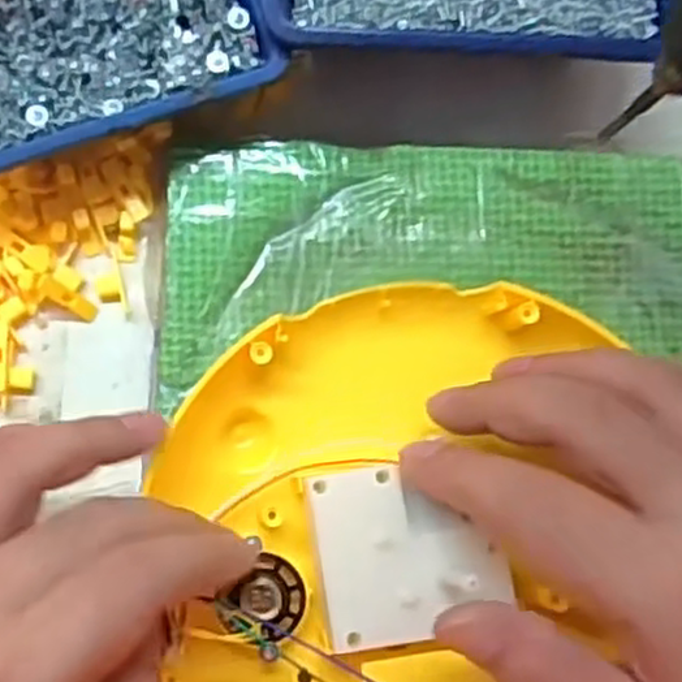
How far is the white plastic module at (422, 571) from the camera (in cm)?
28.0
